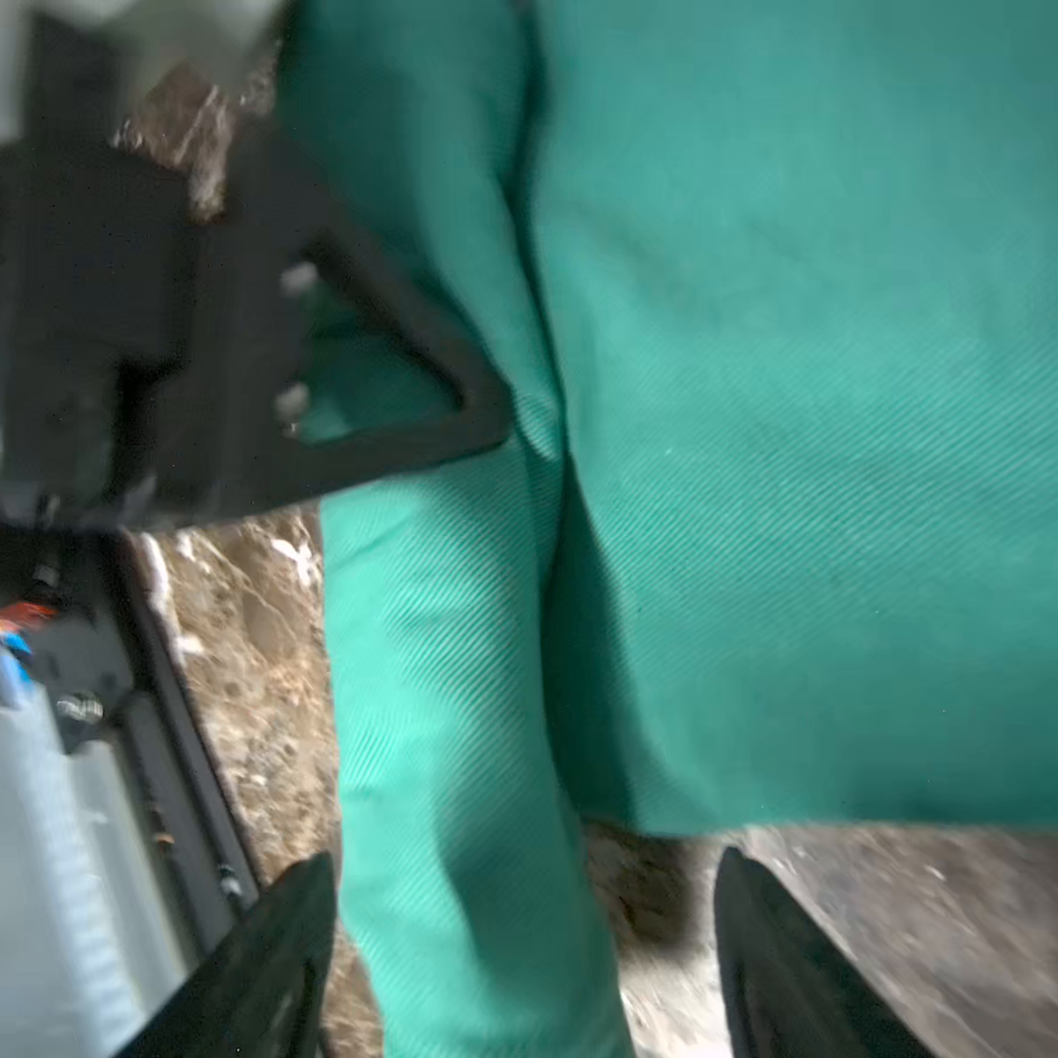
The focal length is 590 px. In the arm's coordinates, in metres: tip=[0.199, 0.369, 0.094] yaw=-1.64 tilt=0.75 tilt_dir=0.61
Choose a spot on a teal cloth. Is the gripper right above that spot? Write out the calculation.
Teal cloth: pixel (909, 288)
Where the gripper would land: (640, 781)
Offset right in the image ≈ 0.058 m
Offset up in the image ≈ 0.096 m
Image right, in the arm's axes = (cos(yaw), sin(yaw)) = (cos(-1.64), sin(-1.64)) = (-0.069, -0.998)
Image up, in the arm's axes = (-sin(yaw), cos(yaw)) = (0.998, -0.069)
Move = offset right × image right + offset up × image up = 0.058 × (-0.069, -0.998) + 0.096 × (0.998, -0.069) = (0.092, -0.065) m
Goal = tip + move = (0.199, 0.369) + (0.092, -0.065) = (0.291, 0.304) m
Length of the move = √(0.092² + (-0.065)²) = 0.113 m
Lined up (within 0.02 m)? 0.113 ≥ 0.02, so no
